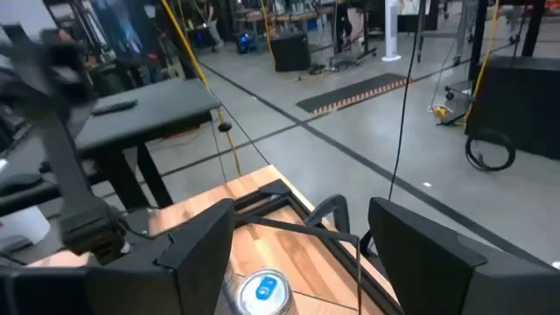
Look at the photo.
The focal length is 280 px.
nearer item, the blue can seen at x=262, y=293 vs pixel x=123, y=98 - The blue can seen at x=262, y=293.
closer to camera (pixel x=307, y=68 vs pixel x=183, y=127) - Pixel x=183, y=127.
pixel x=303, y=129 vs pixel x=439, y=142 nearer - Pixel x=439, y=142.
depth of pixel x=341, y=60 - 4.4m.
